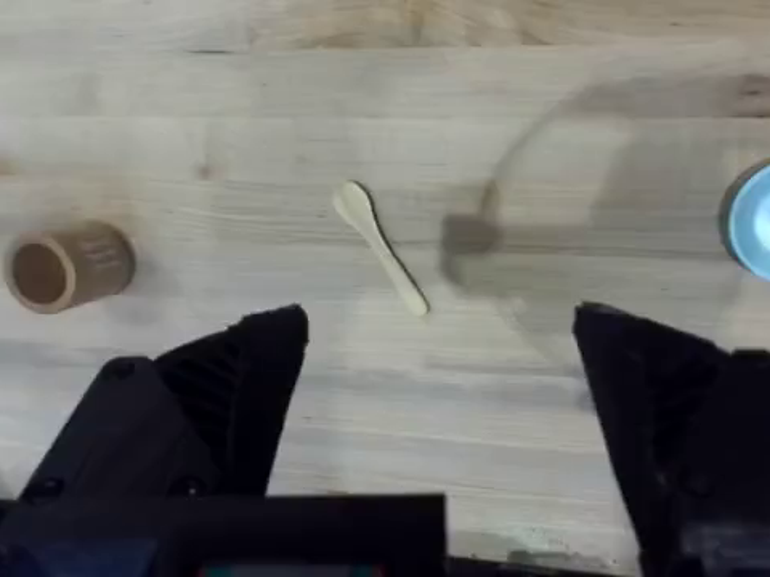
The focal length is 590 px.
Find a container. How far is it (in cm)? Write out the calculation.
Location: (69, 268)
Endpoints: (61, 228), (78, 304)
Size in the image = sqrt((78 - 61)**2 + (304 - 228)**2) = 78 px
Actual size ~ 5.5 cm
Distance from the camera = focal length * actual size / size in the image = 590 * 5.5 / 78 = 41.6 cm
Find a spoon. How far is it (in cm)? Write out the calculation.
Location: (382, 249)
Endpoints: (341, 186), (429, 304)
Size in the image = sqrt((429 - 341)**2 + (304 - 186)**2) = 147 px
Actual size ~ 10.5 cm
Distance from the camera = focal length * actual size / size in the image = 590 * 10.5 / 147 = 42.1 cm
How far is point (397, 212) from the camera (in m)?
0.417
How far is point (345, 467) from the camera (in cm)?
46.4
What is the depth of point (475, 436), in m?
0.441
